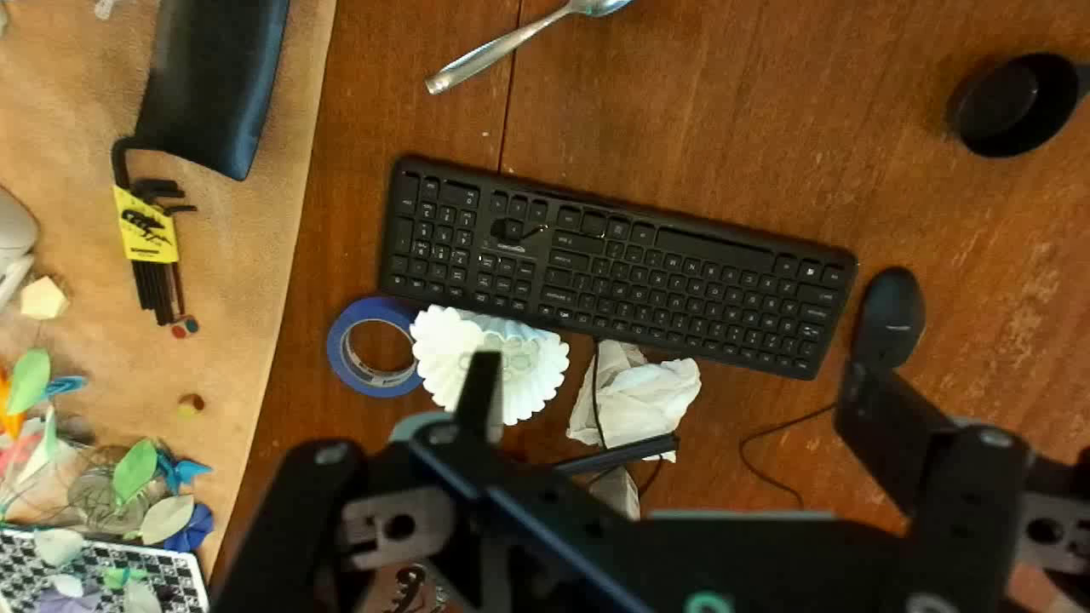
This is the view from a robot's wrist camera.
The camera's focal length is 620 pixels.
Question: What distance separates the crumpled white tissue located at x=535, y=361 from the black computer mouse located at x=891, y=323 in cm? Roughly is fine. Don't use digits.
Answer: Thirty-five centimetres

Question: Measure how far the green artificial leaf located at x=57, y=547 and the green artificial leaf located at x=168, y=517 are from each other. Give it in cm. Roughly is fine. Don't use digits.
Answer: Sixteen centimetres

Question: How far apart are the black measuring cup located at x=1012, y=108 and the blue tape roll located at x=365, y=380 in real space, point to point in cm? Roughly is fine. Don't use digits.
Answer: Sixty-six centimetres

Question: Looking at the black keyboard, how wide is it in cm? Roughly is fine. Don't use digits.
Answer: Thirteen centimetres

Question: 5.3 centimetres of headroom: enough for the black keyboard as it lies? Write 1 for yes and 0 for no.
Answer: 1

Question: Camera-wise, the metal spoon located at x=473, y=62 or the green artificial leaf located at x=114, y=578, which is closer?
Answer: The metal spoon

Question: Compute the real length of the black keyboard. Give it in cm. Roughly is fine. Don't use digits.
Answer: Forty-five centimetres

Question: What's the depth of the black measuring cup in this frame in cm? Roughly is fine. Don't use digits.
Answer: Fifty-four centimetres

